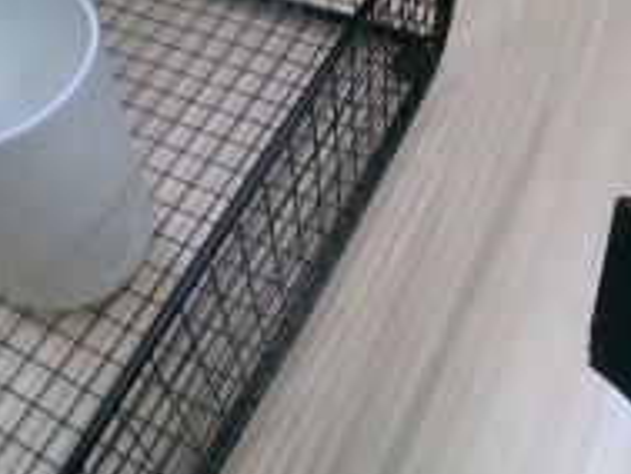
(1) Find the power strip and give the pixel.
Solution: not found
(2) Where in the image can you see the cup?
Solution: <15, 148>
